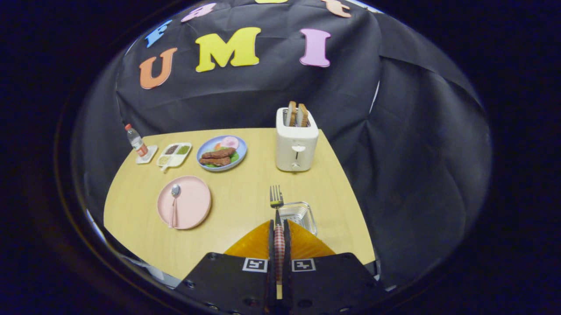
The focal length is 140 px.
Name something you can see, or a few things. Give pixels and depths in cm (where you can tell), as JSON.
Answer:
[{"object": "table", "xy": [245, 192], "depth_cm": 41.5}, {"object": "white toaster", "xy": [296, 144], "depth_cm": 39.7}, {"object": "small white divided tray", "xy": [174, 154], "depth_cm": 49.6}, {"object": "fork", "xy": [276, 197]}, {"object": "pink plate", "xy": [184, 202], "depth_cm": 34.3}, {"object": "water bottle", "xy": [136, 141]}]

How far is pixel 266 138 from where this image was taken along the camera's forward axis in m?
0.645

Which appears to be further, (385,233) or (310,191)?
(385,233)

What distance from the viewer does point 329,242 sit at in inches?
11.74

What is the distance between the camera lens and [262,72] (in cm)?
60.0

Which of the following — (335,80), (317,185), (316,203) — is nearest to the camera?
(316,203)

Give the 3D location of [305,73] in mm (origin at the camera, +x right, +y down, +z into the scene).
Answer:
(115, -558, 626)

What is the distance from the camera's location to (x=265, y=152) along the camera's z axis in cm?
56.8

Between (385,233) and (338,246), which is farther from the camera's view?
(385,233)

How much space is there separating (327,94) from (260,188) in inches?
28.29

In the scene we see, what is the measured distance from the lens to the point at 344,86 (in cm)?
68.3

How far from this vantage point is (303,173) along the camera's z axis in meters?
0.495

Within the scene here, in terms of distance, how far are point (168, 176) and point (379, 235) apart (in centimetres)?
124.1

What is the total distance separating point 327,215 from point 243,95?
0.765 m

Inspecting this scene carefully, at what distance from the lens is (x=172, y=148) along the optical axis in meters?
0.526

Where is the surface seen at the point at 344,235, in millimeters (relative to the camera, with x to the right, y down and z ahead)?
(167, 236, 315)

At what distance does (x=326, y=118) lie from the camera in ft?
2.775

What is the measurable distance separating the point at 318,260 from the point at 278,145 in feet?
1.223
